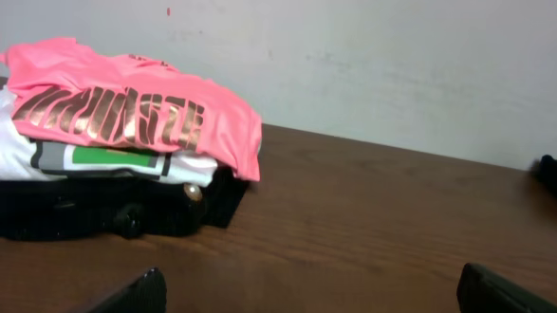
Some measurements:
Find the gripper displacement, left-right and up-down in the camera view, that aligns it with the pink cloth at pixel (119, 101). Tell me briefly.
Just 7.1in to the left and 0.1in up.
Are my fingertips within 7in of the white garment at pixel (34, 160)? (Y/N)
N.
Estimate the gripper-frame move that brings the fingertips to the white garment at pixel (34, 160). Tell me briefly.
It's 9.2in to the left, 1.4in down and 6.6in forward.
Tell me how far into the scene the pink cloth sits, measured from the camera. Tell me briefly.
Somewhere near 11.7in.
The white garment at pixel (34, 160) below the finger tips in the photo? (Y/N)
N.
